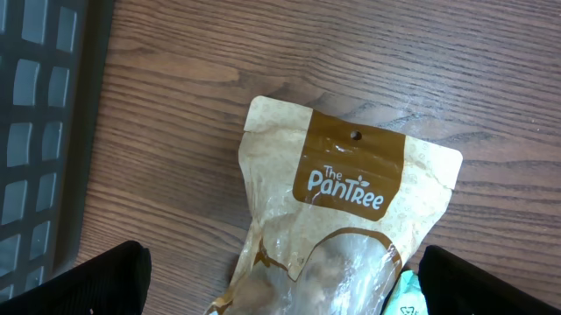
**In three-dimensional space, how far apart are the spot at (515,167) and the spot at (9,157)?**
32.4 cm

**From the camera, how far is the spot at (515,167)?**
20.1 cm

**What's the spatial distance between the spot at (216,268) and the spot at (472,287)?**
20.9 cm

